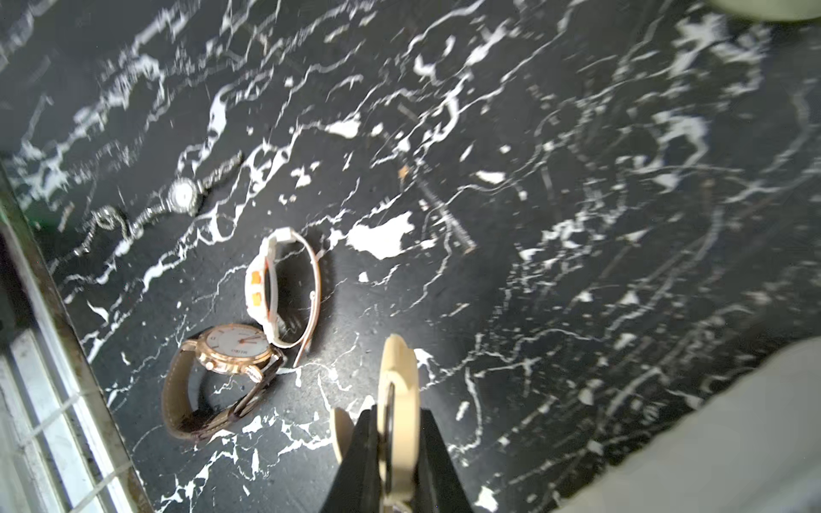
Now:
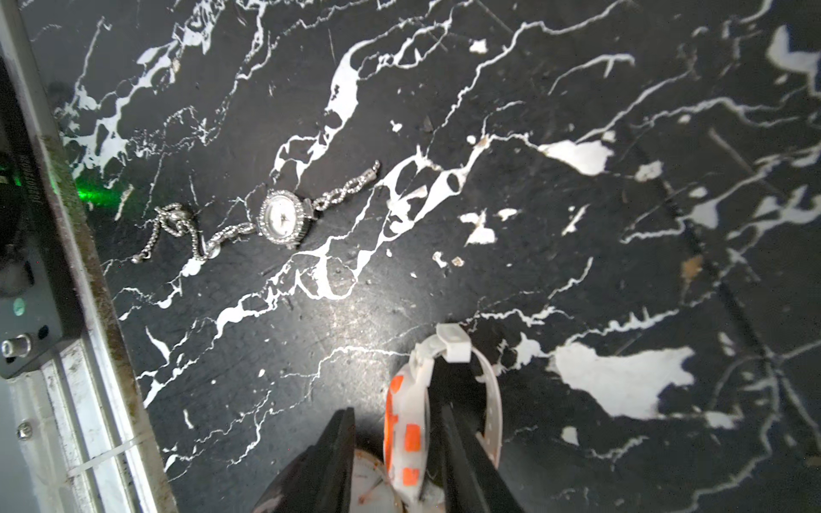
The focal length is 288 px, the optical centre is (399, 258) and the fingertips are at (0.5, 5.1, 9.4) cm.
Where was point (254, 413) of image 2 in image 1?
[175, 335]
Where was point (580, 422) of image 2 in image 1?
[366, 268]
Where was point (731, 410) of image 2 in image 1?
[431, 237]
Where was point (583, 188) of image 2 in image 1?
[348, 144]
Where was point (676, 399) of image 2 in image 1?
[407, 240]
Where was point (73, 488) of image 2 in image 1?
[24, 456]
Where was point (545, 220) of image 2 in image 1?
[333, 164]
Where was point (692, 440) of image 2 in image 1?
[418, 259]
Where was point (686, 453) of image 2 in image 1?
[417, 266]
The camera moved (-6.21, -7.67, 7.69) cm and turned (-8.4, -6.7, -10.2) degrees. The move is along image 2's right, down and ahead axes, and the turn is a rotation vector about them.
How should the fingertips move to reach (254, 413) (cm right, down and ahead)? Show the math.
Match in image 1: (175, 335)
Lens distortion: small
With the camera's turn undone = (175, 335) rotated by (8.4, 6.7, 10.2) degrees = (223, 253)
Disparity in y = 253 − 413 = -160 px
Pixels from centre = 253 − 258 = -5 px
Depth = (focal length × move down − pixels from centre × move ahead) ÷ disparity = (288 × (-7.67) − (-5) × 7.69) ÷ (-160) = (-2208.96 − (-38.45)) ÷ (-160) = -2170.51 ÷ (-160) = 13.6 cm
Right of the camera ≈ -6.9 cm
Down from the camera ≈ 6.8 cm
Offset = (right, down, depth) − fingertips = (-6.9, 6.8, 13.6) − (0.5, 5.1, 9.4) = (-7.4, 1.7, 4.2) cm
Is that point where the fingertips would close? no
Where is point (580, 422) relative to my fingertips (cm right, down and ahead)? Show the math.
Match in image 1: (366, 268)
Lens distortion: small
With the camera's turn undone = (366, 268) rotated by (8.4, 6.7, 10.2) degrees = (402, 223)
Disparity in y = 223 − 422 = -199 px
Pixels from centre = 223 − 258 = -35 px
Depth = (focal length × move down − pixels from centre × move ahead) ÷ disparity = (288 × (-7.67) − (-35) × 7.69) ÷ (-199) = (-2208.96 − (-269.15)) ÷ (-199) = -1939.81 ÷ (-199) = 9.7 cm
Right of the camera ≈ 6.2 cm
Down from the camera ≈ 5.2 cm
Offset = (right, down, depth) − fingertips = (6.2, 5.2, 9.7) − (0.5, 5.1, 9.4) = (5.7, 0.1, 0.3) cm
Is that point where the fingertips would close? no
